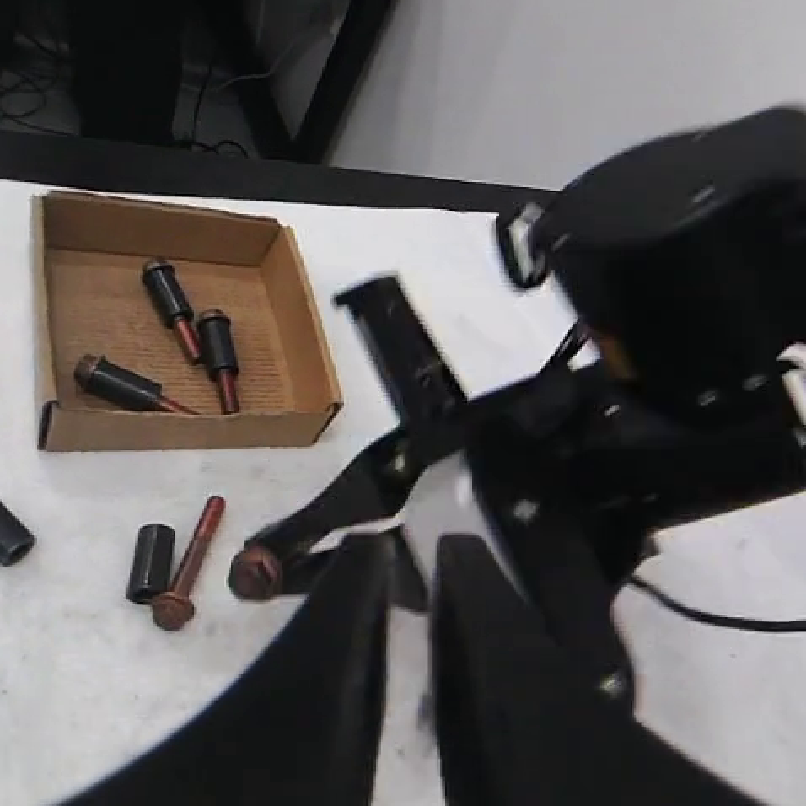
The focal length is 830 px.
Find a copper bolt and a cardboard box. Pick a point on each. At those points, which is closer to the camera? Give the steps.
Copper bolt: pixel (174, 607), depth ≈ 37.6 cm
Cardboard box: pixel (238, 262), depth ≈ 55.1 cm
Depths: 37.6 < 55.1
Closer: copper bolt
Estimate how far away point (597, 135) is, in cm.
107.3
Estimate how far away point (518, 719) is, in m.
0.07
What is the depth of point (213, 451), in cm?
45.5
